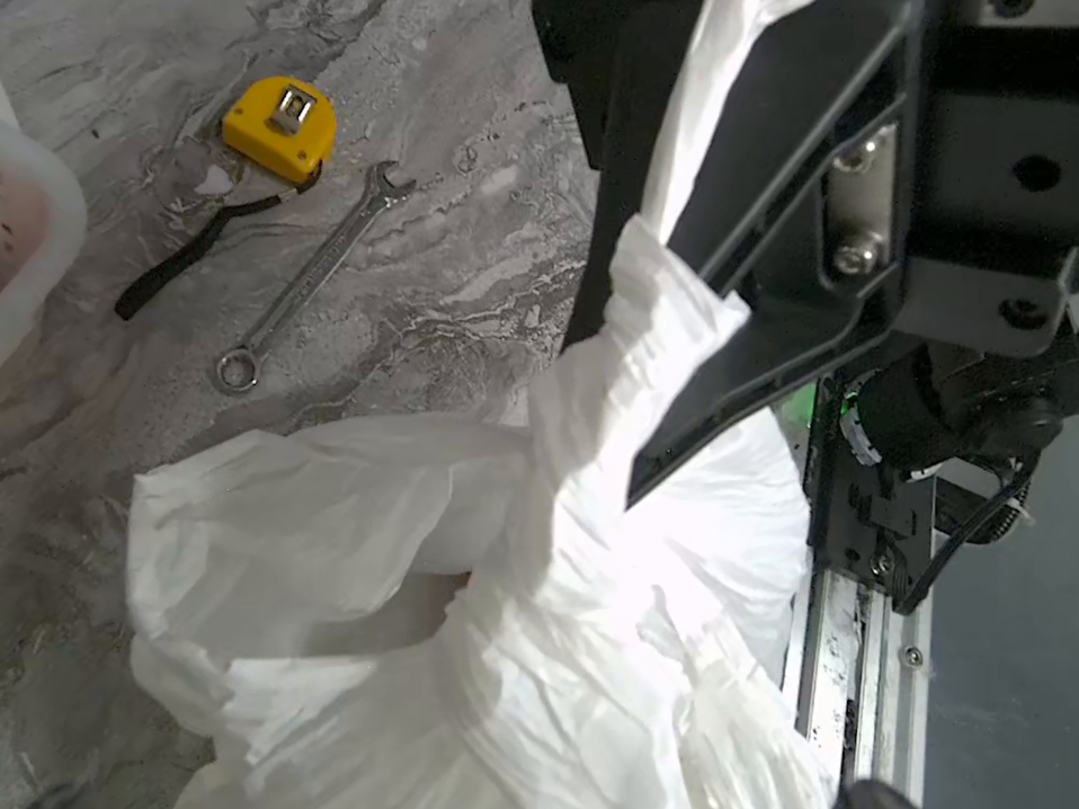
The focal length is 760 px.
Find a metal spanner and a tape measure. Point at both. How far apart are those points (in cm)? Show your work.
Metal spanner: pixel (241, 363), depth ≈ 41.0 cm
Tape measure: pixel (279, 123), depth ≈ 44.6 cm
Gap across the image ≈ 13.4 cm
Depth gap = 44.6 - 41.0 = 3.6 cm
Total distance = √(gap across the image² + depth gap²) = √(13.4² + 3.6²) = 13.9 cm
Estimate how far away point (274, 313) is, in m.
0.425
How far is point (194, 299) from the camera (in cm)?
41.8
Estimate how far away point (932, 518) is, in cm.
46.0
